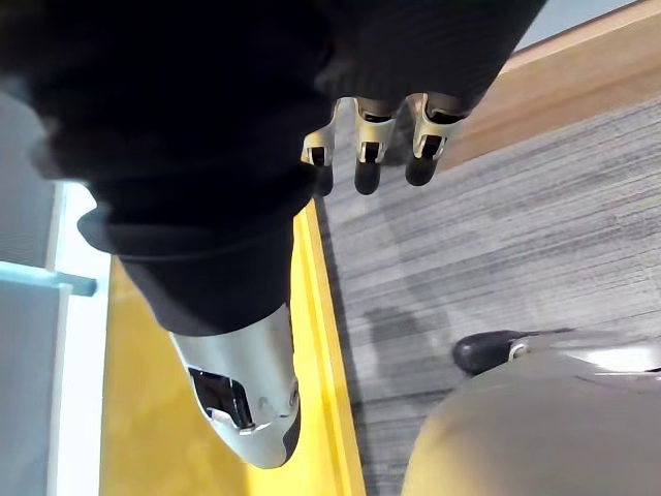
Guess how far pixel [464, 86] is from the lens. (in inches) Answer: 2.7 in
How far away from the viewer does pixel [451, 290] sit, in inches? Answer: 23.0 in
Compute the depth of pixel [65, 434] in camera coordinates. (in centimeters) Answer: 78.8 cm
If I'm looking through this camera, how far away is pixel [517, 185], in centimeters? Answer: 57.9 cm
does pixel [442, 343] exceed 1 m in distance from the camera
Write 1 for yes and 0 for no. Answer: 0
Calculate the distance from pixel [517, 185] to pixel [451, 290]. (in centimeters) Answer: 22.8 cm
